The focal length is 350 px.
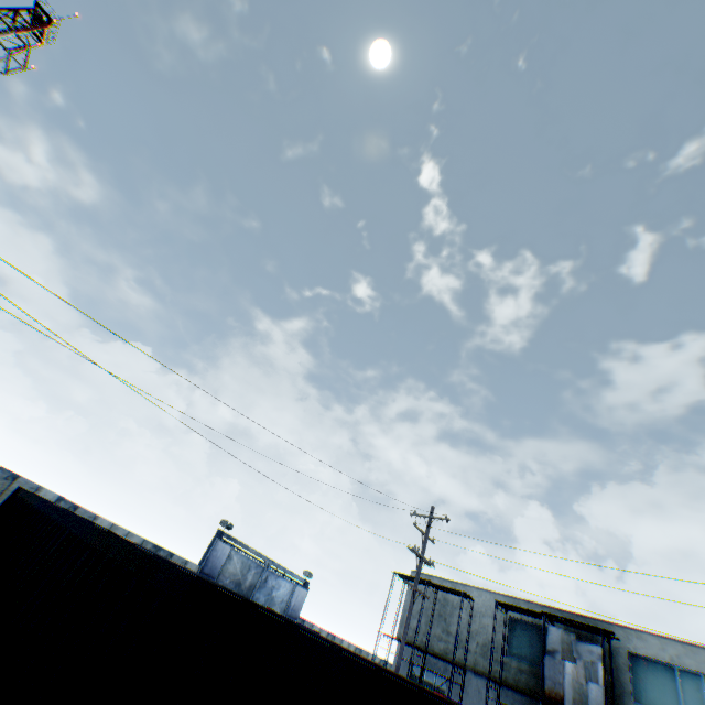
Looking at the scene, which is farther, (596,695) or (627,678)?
(627,678)

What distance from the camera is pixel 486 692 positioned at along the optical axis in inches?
843

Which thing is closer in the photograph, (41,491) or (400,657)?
(400,657)

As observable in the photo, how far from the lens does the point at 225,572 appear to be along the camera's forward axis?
27984mm

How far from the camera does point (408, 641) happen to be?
84.9 feet

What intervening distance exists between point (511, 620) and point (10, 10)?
65080mm

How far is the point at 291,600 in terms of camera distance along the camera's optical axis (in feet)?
104

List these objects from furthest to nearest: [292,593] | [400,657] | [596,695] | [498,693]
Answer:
[292,593] → [498,693] → [596,695] → [400,657]

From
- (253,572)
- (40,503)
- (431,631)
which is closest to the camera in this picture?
(40,503)

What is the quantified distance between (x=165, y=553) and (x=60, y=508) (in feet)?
79.2

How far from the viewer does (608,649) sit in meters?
20.9

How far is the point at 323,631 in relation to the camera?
3422 centimetres

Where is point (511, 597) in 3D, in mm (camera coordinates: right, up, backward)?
(11854, -18252, -26250)

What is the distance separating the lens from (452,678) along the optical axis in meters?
25.2

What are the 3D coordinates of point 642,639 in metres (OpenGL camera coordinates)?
(17.41, -17.21, -21.14)

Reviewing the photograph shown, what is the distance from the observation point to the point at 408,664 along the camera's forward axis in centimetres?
2722

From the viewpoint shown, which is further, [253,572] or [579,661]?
[253,572]

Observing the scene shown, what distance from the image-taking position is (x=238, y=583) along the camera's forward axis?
28578 millimetres

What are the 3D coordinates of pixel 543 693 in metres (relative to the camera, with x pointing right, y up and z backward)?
(10.96, -19.56, -20.22)

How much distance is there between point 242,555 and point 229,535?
2.08 metres

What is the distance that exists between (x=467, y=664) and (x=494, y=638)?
13.0 feet

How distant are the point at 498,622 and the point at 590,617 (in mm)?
6090

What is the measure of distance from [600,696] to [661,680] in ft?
14.0
